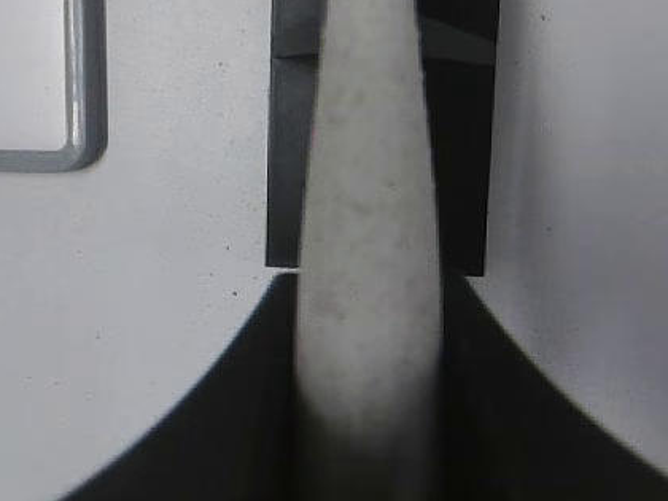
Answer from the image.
Of the two, the spot at pixel <511, 328> and the spot at pixel <100, 481>, the farther is the spot at pixel <511, 328>.
Measured from the camera, the spot at pixel <45, 341> is 30.5 cm away.
The actual distance between the spot at pixel <635, 406> and the spot at pixel <45, 341> is close to 22.1 cm.
The picture puts the spot at pixel <635, 406> at a depth of 29.2 cm.
Measured from the camera, the spot at pixel <258, 185> is 28.5 cm away.
The distance between the camera and the spot at pixel <498, 59> comes out to 26.7 cm.
In camera coordinates, the spot at pixel <128, 169> has a depth of 28.8 cm.
